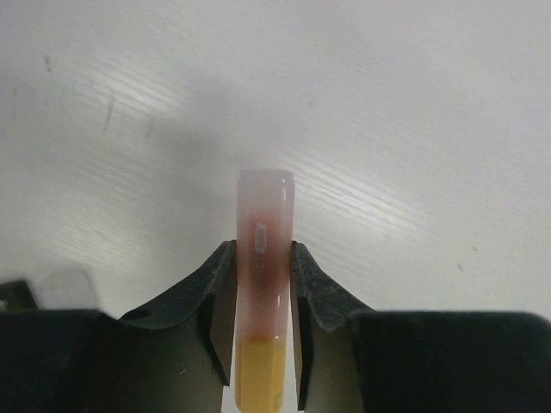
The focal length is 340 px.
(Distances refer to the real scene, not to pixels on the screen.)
Report the point-to-point distance between the point at (192, 82) and the point at (408, 249).
0.180 metres
Measure the point at (366, 14) to the point at (499, 121), straight line.
0.124 metres
Depth comparison between the point at (366, 14) and the point at (499, 121): which is farther?
the point at (499, 121)
Work out how far the point at (114, 84) is from the camera's viewpoint.
0.170 metres
If I'm looking through this camera, how far away is the point at (192, 82)?
0.179 metres
Which sits closer to the camera, the point at (40, 80) or the point at (408, 249), in this frame?
the point at (40, 80)
